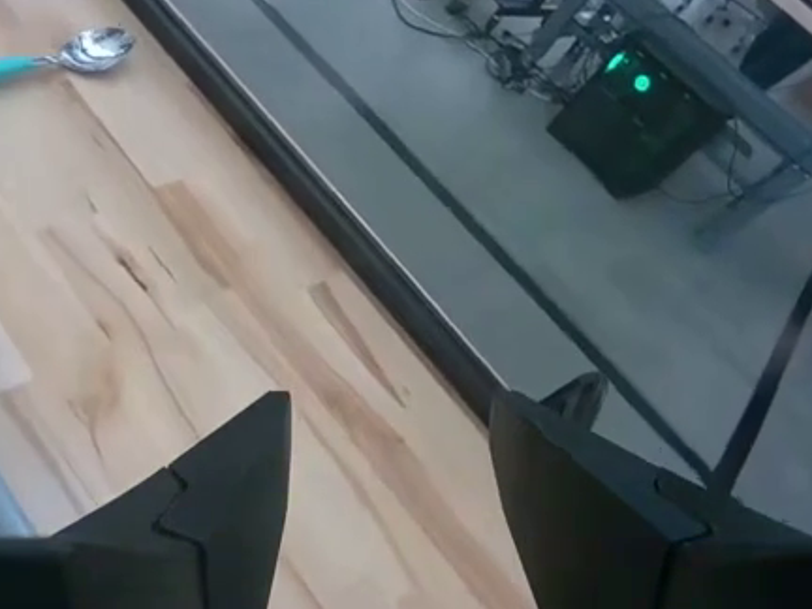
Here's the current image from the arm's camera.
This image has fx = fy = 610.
gap fingertips the spoon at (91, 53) - 44.2cm
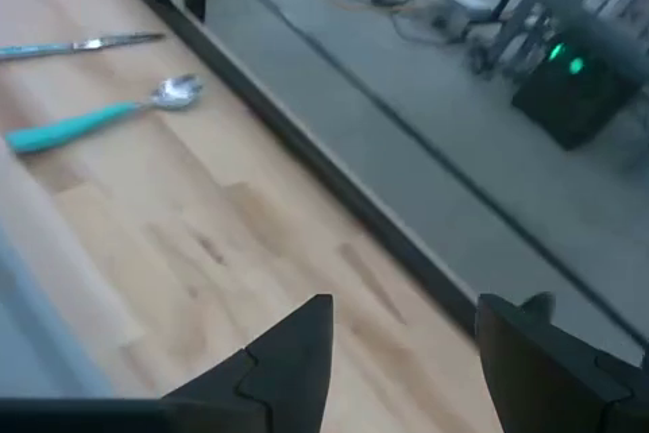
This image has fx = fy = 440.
gap fingertips the spoon at (174, 96) - 44.2cm
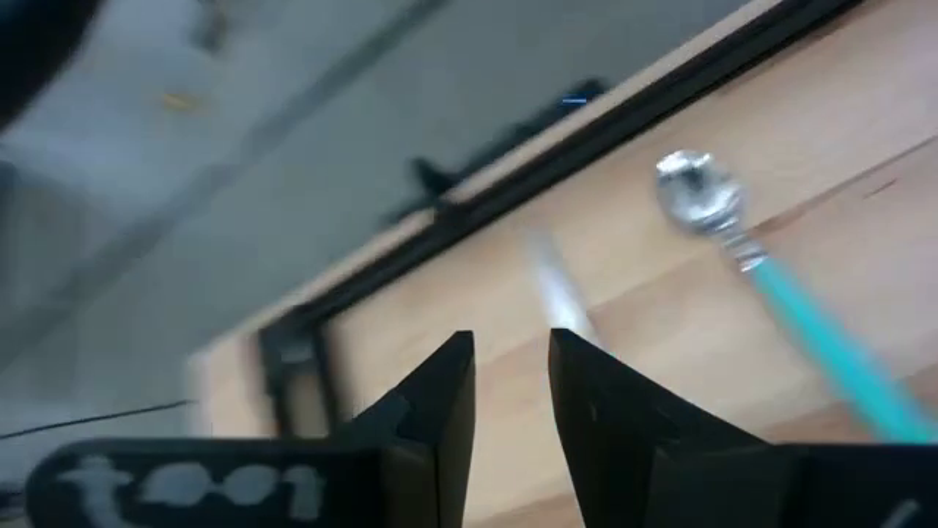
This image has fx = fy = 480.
gap fingertips the black frame rail - 26.1cm
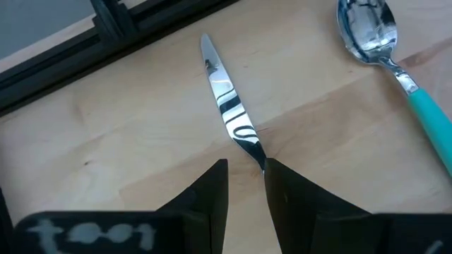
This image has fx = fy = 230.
gap fingertips the blade at (236, 119) - 6.5cm
